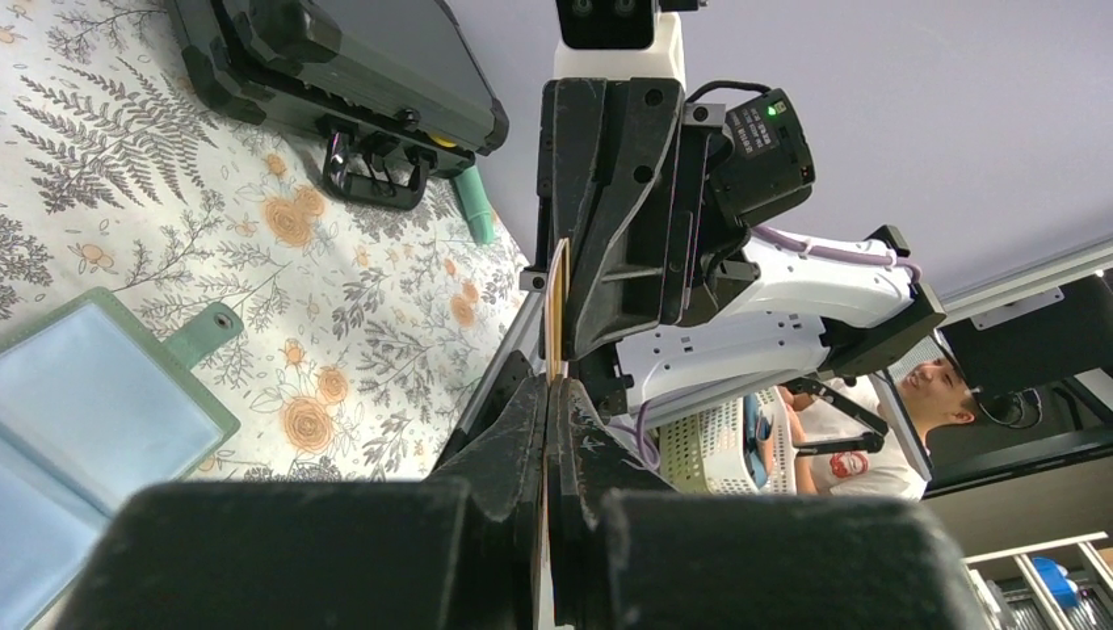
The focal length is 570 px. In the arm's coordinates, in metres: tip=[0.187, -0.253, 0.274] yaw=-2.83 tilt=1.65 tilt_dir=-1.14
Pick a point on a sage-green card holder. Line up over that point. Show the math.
Sage-green card holder: pixel (113, 420)
Spot straight below the gripper: (63, 611)
Offset right in the picture ≈ -0.034 m, ignoring height (the point only appears right of the landing spot because of the viewpoint)
Offset up in the picture ≈ 0.074 m
Picture right, in the arm's axes = (cos(yaw), sin(yaw)) = (cos(-2.83), sin(-2.83)) = (-0.952, -0.307)
Picture up, in the arm's axes = (-sin(yaw), cos(yaw)) = (0.307, -0.952)
Move = offset right * picture right + offset up * picture up = -0.034 * (-0.952, -0.307) + 0.074 * (0.307, -0.952) = (0.055, -0.060) m
Target = tip + move = (0.187, -0.253) + (0.055, -0.060) = (0.242, -0.313) m
Distance to move = sqrt(0.055^2 + (-0.060)^2) = 0.081 m
Lined up before the move (within 0.02 m)? 0.081 >= 0.02, so no
